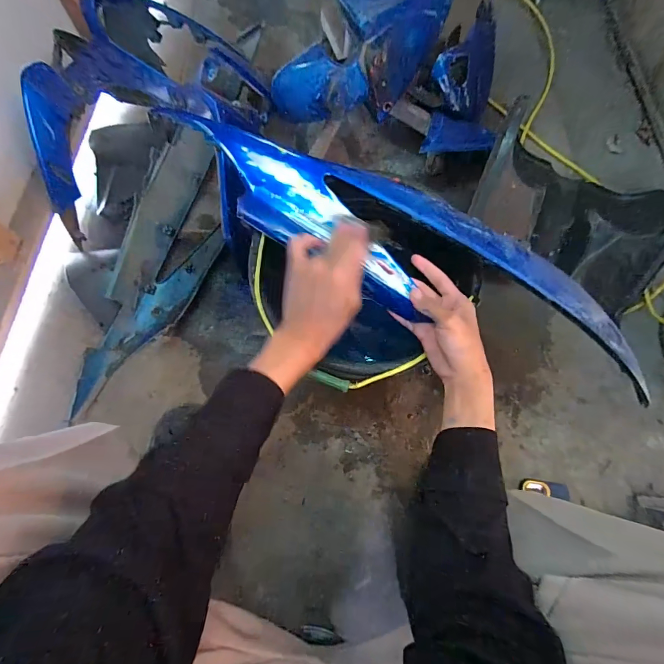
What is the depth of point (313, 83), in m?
0.657
